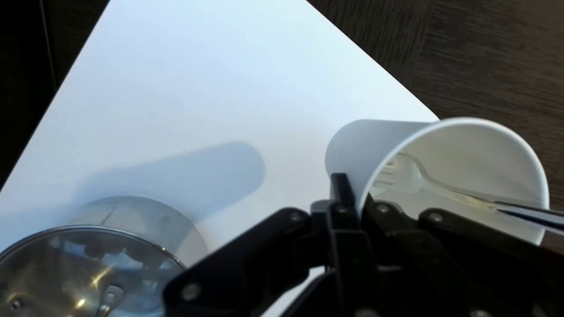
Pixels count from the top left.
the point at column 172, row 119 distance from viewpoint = 32.6 cm
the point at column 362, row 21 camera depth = 103.8 cm
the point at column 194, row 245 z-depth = 31.3 cm
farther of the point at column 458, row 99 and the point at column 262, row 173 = the point at column 458, row 99
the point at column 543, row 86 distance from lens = 118.9 cm
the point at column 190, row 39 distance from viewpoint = 31.0 cm
